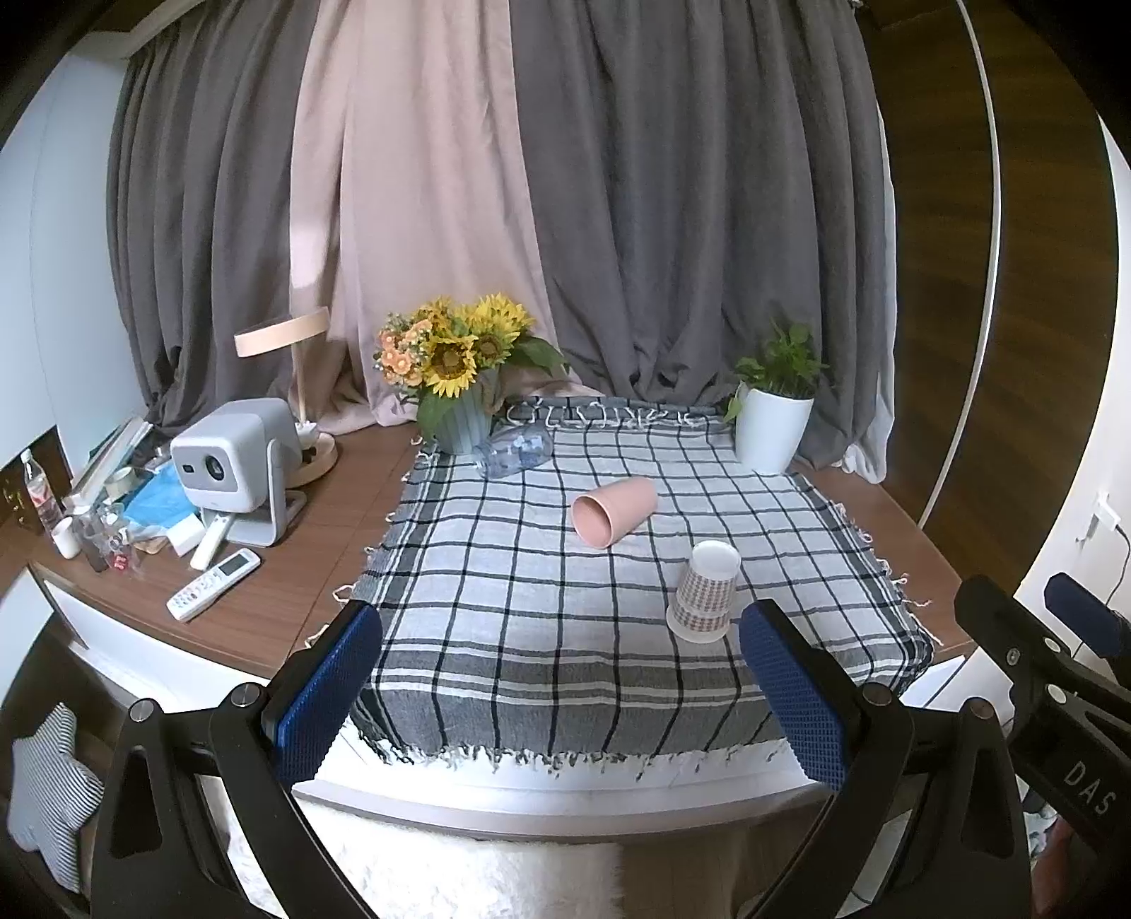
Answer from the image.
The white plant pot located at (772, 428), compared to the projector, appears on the right side in the image.
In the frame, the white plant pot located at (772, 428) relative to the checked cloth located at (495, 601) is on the right.
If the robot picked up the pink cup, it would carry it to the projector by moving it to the left in the frame.
